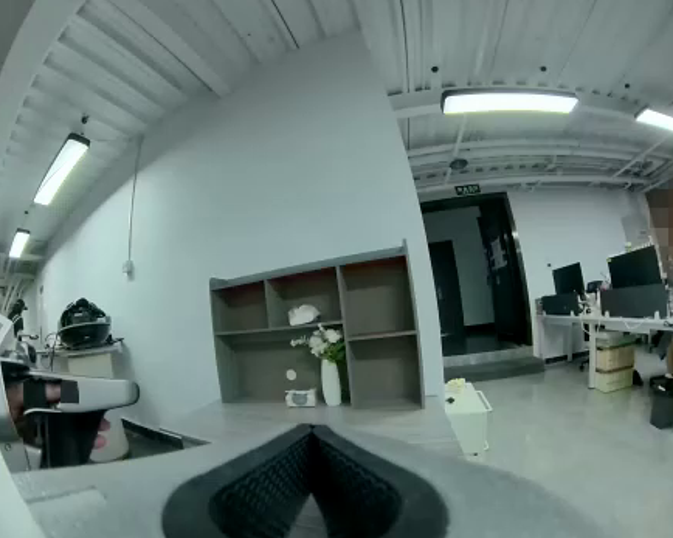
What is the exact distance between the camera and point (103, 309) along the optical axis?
1440 millimetres

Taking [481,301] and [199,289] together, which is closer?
[199,289]

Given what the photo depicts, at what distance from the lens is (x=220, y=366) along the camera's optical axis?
0.947 meters

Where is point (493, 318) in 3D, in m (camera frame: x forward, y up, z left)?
(3.777, -0.794, -2.852)

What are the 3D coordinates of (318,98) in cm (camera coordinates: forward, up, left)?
(119.3, 94.6, 8.3)

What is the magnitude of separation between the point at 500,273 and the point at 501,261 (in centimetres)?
22.4

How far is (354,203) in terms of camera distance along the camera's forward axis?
40.45 inches

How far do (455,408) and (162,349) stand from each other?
5.707 feet

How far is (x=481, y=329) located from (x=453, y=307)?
0.678 metres

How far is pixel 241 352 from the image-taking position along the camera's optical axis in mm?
1041

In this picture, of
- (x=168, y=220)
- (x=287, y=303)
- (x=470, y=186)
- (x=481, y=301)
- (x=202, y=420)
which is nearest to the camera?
(x=202, y=420)

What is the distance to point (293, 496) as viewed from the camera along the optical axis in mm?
72

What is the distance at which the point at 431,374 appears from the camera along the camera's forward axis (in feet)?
2.712

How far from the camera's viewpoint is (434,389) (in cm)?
81.1

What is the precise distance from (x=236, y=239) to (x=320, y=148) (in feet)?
2.010

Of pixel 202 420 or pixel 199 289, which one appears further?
pixel 199 289

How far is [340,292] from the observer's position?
0.855 metres

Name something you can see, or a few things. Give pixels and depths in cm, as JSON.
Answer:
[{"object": "sign", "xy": [467, 188], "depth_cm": 299.1}]
